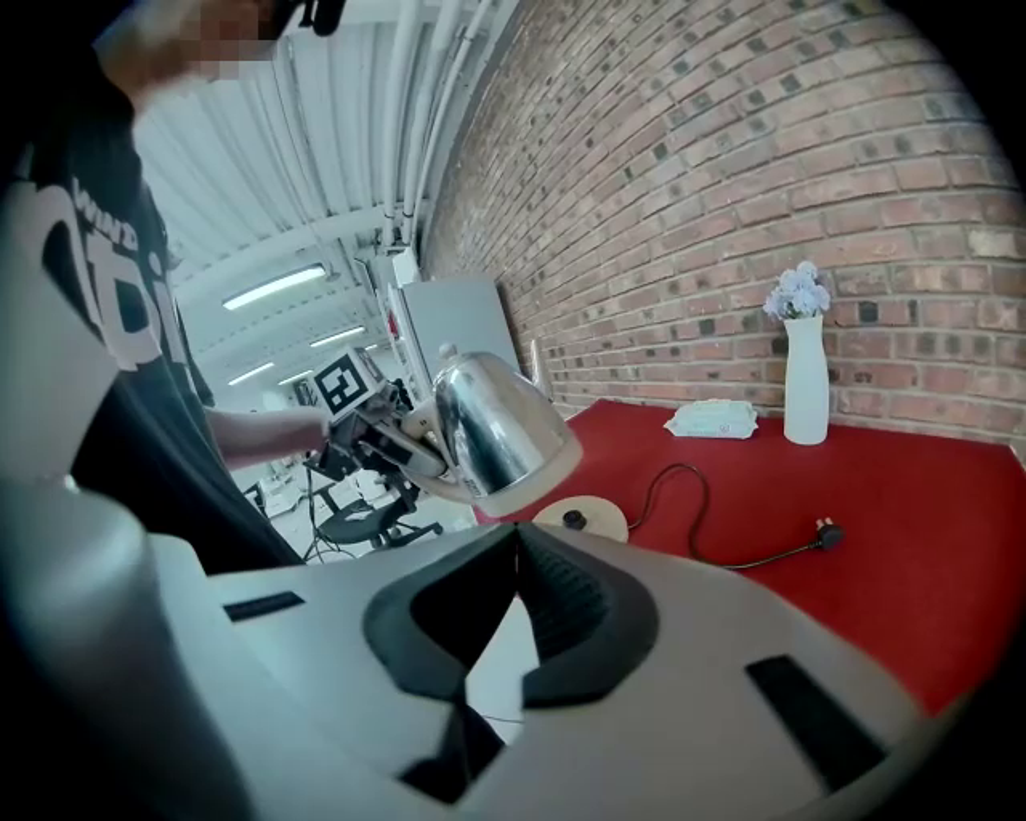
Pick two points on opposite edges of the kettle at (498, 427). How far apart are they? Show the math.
True span ~ 17.1 cm
Edge pixels: (460, 501), (524, 379)
Apparent span = sqrt((524 - 460)**2 + (501 - 379)**2) = 138 px
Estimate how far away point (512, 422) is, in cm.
25.1
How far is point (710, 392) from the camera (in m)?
0.558
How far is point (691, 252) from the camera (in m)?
0.465
